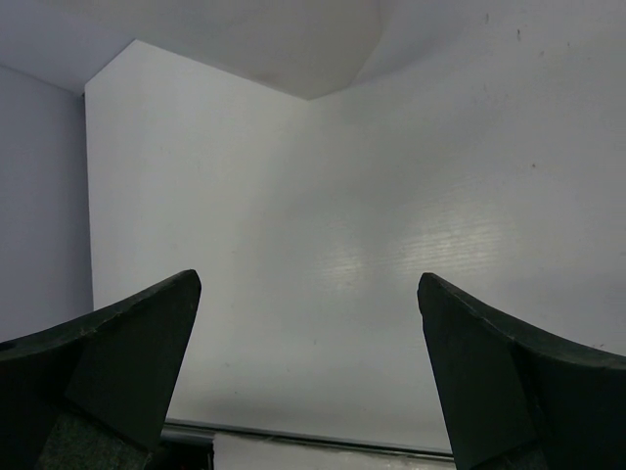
Is the spot at (275, 363) nearer than 0.2 m to the camera or not? True or false?
Answer: False.
In the actual world, the spot at (479, 16) is how far from the spot at (80, 98), in meters? Just the number.
Answer: 0.882
The spot at (240, 138) is how far from the spot at (32, 303), in meters? Just the number.
Answer: 0.548
Depth reading at the spot at (32, 303), in meters? Just the number.
Answer: 0.730
Depth of the spot at (32, 342) from the viewer, in meters? Just the number.
Answer: 0.080
